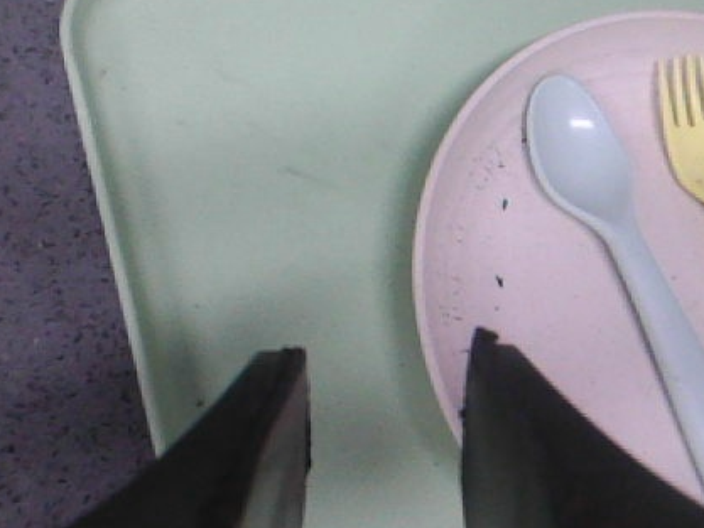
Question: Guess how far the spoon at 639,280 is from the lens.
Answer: 26.7 centimeters

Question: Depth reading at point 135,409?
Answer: 24.4 centimeters

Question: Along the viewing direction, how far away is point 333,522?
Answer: 24.3 centimeters

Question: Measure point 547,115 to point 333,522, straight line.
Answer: 14.6 centimeters

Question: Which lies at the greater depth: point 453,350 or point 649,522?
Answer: Point 453,350

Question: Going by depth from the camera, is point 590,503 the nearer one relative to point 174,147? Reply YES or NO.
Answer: YES

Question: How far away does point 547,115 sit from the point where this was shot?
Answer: 27.5 centimeters

